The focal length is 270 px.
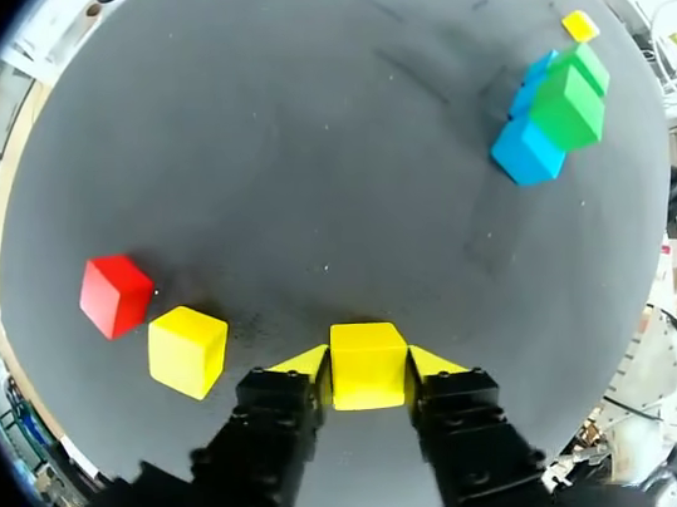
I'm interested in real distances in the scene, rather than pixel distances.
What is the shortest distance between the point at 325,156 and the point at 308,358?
0.090 meters

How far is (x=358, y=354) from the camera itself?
99mm

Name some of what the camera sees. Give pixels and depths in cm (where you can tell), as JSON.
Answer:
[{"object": "red cube", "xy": [116, 295]}, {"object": "yellow cube", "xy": [367, 365], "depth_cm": 9.9}]

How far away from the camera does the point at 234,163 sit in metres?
0.118

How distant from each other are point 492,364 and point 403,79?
0.579 feet

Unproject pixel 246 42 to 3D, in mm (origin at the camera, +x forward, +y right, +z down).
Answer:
(112, -59, -123)

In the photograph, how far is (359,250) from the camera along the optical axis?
12.4 cm

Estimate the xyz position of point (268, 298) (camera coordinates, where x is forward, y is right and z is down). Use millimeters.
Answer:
(123, -34, 21)

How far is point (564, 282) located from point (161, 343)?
23.7cm

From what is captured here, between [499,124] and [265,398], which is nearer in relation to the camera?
[265,398]

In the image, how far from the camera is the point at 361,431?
0.131 meters

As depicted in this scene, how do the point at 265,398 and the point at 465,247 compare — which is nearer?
the point at 265,398

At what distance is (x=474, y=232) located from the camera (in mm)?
126

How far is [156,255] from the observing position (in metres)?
0.118

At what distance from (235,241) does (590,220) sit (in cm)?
24.1

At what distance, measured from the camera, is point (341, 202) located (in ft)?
0.400

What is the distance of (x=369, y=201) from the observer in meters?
0.122

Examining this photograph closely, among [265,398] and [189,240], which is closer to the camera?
[265,398]
